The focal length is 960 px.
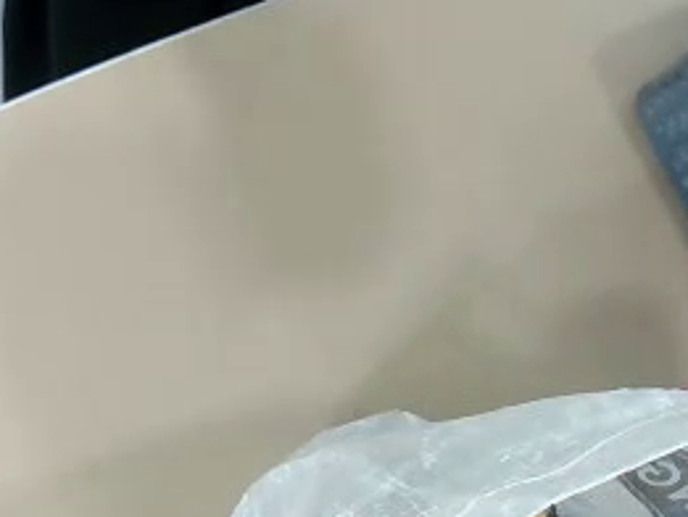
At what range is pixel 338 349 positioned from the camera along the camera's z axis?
0.399 metres

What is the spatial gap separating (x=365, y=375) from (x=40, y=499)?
144 millimetres

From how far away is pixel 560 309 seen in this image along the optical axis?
434mm

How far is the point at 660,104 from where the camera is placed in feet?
1.467

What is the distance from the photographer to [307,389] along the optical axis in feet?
1.287

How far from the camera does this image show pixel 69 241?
37.2 centimetres

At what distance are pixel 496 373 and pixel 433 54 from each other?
14.6 centimetres

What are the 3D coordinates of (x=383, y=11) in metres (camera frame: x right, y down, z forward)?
(0.019, -0.112, 0.426)

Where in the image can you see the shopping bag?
(481, 497)

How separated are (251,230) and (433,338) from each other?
9.1cm

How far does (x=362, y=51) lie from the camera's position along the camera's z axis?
0.420 meters

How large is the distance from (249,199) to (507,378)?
0.454 ft

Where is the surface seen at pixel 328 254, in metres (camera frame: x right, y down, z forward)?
(-0.006, -0.002, 0.403)

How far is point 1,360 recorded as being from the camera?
1.174 ft

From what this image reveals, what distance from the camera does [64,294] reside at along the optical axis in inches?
14.53
